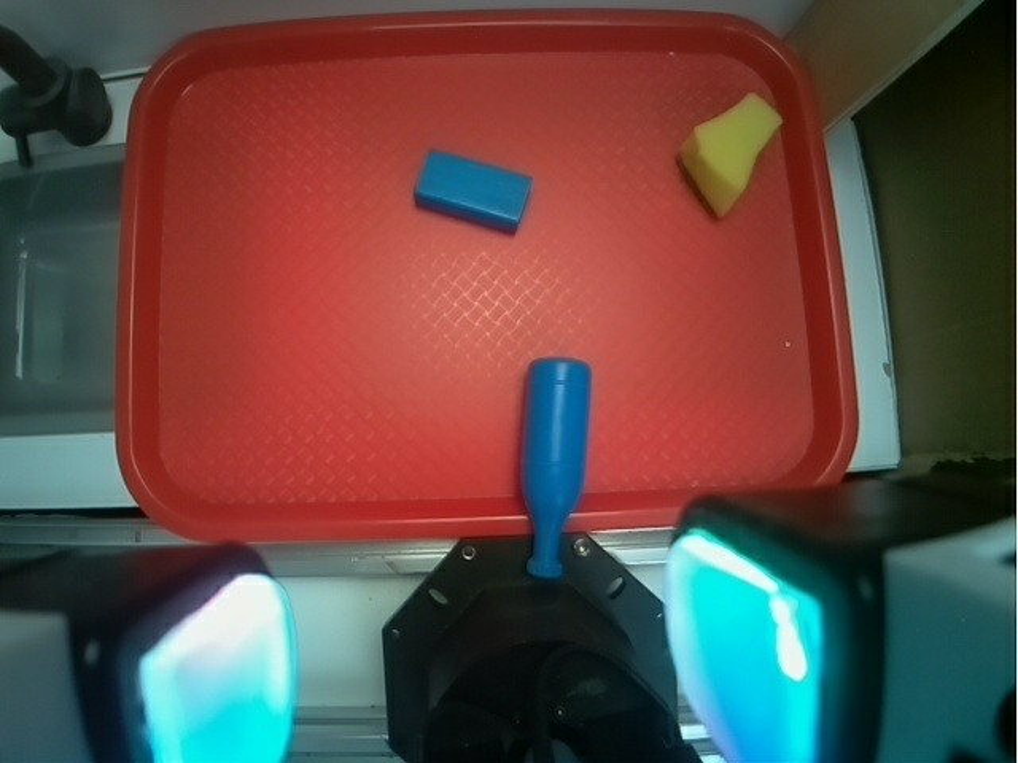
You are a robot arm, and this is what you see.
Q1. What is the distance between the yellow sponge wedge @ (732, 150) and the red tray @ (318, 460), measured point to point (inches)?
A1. 11.2 inches.

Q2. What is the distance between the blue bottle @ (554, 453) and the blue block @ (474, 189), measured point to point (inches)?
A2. 5.9 inches.

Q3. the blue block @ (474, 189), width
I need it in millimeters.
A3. 33 millimeters.

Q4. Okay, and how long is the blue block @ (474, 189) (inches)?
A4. 2.4 inches.

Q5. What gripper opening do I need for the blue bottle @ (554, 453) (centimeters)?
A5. 3.2 centimeters.

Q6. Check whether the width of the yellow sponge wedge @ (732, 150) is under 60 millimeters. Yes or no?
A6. Yes.

